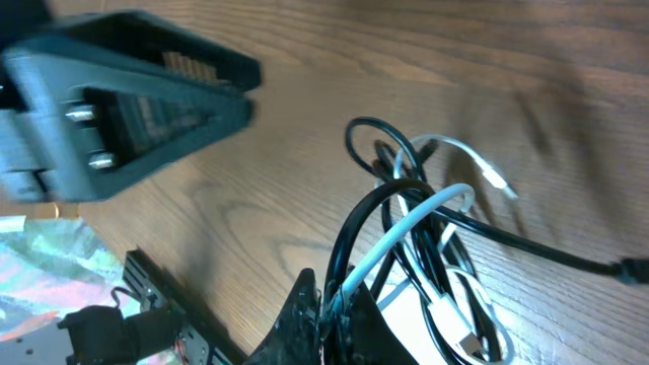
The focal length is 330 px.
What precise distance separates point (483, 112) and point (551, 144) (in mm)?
54

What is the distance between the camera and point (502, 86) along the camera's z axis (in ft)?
0.840

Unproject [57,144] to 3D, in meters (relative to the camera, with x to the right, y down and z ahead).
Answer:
(-0.101, -0.014, 0.124)

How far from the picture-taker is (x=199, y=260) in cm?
51.1

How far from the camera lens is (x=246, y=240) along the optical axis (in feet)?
1.447

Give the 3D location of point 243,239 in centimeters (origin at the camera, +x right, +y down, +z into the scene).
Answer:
(-10.5, 7.9, 44.4)

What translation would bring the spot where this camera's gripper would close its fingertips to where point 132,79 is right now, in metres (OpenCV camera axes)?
(-0.071, -0.073, 0.028)

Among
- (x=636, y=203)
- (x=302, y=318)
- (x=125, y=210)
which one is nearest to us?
(x=302, y=318)

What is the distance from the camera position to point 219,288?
18.77 inches

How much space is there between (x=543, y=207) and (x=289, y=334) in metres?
0.245

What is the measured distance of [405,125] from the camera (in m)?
0.305

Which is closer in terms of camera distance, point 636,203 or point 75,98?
point 75,98

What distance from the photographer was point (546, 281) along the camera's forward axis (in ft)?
0.778

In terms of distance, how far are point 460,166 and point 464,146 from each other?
0.017 meters

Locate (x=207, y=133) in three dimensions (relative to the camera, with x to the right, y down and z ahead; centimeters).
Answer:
(-5.0, -2.1, 14.3)

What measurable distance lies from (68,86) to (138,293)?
565mm

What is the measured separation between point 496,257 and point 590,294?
61 millimetres

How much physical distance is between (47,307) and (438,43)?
45.63 inches

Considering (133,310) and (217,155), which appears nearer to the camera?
(217,155)

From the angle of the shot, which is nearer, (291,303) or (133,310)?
(291,303)

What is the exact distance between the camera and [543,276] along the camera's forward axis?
239 mm

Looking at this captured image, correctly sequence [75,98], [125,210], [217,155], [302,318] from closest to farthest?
[302,318], [75,98], [217,155], [125,210]

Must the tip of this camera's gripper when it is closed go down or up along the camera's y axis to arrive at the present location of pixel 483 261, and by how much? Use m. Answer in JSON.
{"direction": "down", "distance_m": 0.029}

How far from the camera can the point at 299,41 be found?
1.266 feet

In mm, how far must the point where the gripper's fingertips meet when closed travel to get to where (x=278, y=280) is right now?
326

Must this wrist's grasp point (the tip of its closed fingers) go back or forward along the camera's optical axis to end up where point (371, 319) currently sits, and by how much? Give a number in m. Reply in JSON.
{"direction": "back", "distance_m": 0.029}

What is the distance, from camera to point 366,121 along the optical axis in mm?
325
